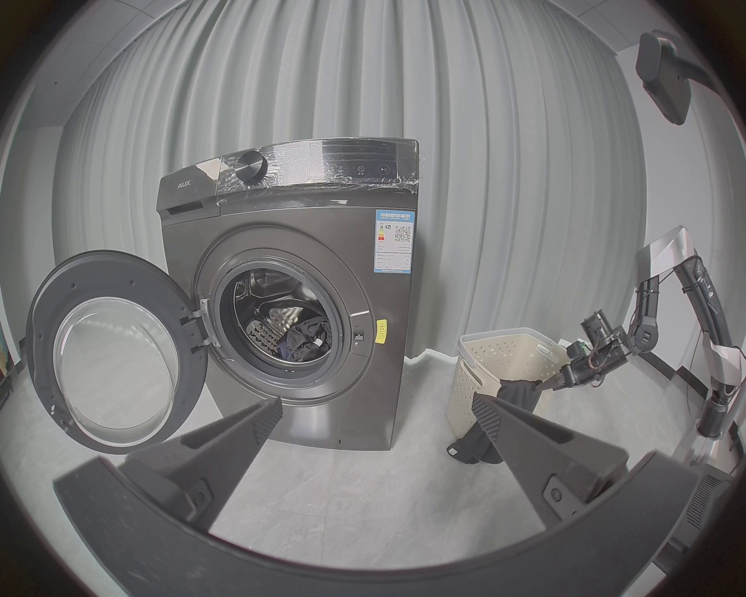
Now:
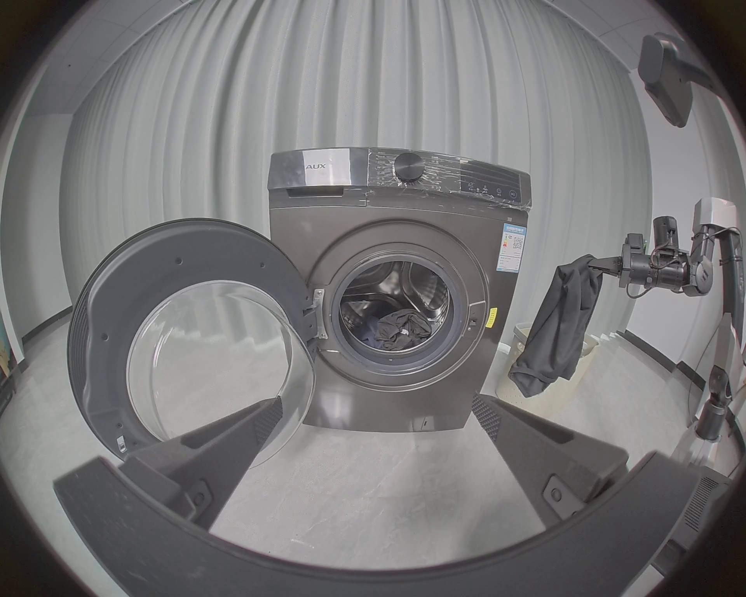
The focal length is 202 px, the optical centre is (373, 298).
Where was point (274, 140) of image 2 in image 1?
[215, 150]
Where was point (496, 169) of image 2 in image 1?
[362, 143]
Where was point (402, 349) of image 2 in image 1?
[305, 361]
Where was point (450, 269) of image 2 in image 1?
[316, 273]
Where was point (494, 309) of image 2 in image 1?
[383, 321]
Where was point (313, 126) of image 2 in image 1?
[248, 132]
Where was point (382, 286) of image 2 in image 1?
[305, 291]
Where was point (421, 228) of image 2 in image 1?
[275, 230]
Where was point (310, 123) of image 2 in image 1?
[246, 130]
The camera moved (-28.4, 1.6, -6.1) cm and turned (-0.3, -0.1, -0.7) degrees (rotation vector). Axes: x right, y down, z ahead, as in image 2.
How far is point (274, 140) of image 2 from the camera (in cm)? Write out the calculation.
Match in image 1: (215, 150)
Lens distortion: too large to triangulate
Depth ~ 72.7 cm
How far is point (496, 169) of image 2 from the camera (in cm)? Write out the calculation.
Match in image 1: (362, 143)
Lens distortion: too large to triangulate
Depth ~ 35.0 cm
